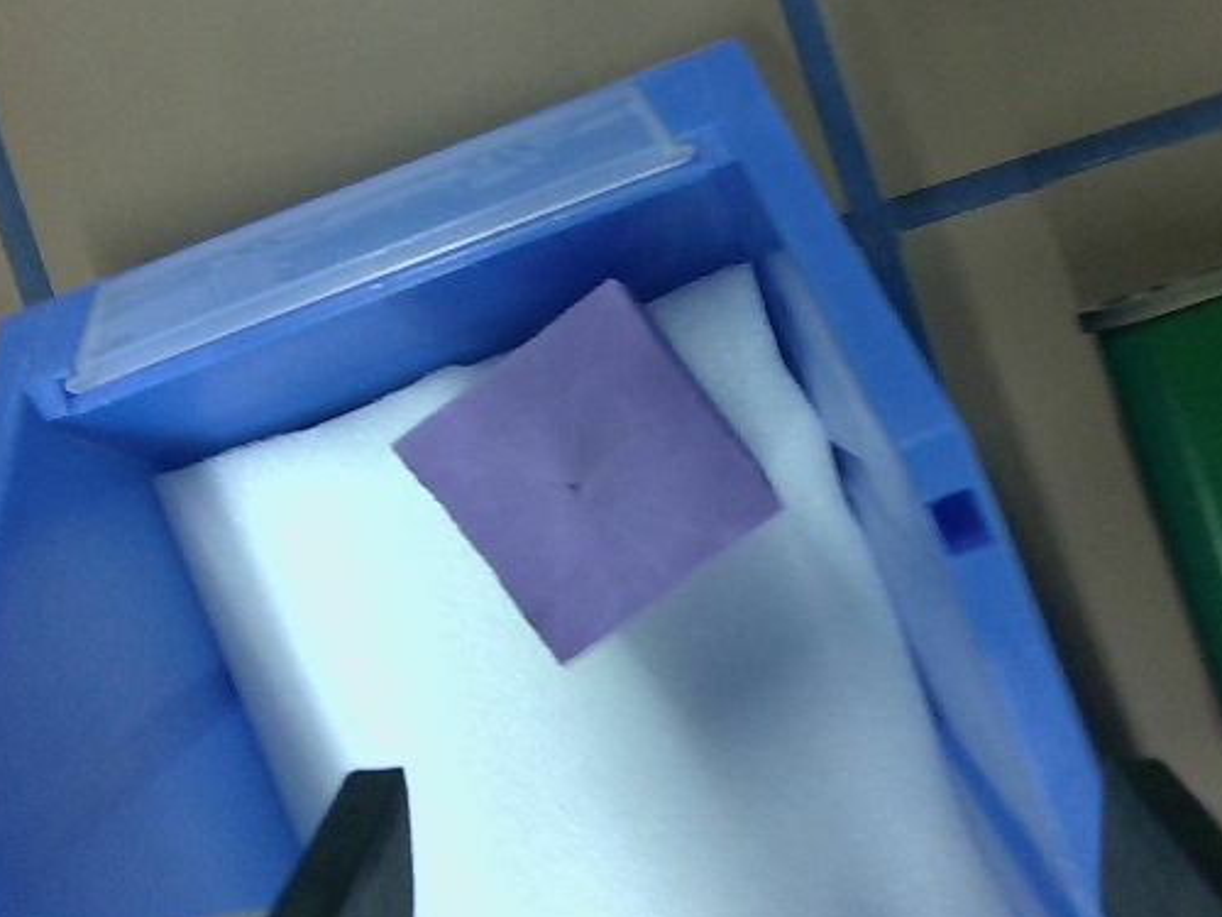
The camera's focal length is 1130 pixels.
### What's the range from the camera to the purple block in centimeters? No need to be exact. Answer in a sentence.
That's 24cm.

### Please work out how wide the purple block is. Measure in centimeters. No need to be exact. Tell me briefly.
Maybe 6cm.

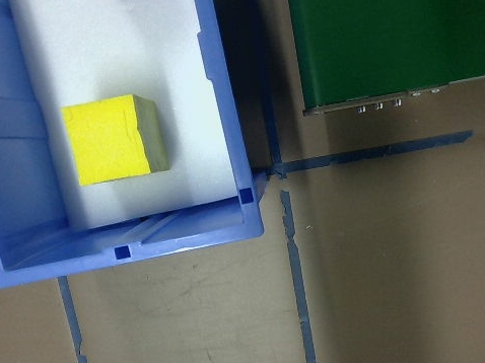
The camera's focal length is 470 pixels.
### What's the range from the camera to the yellow foam block in centimeters? No need to be exact. Answer in a sentence.
That's 36cm.

### Please work out how wide the yellow foam block is. Measure in centimeters. No need to be exact. Tell me briefly.
Maybe 7cm.

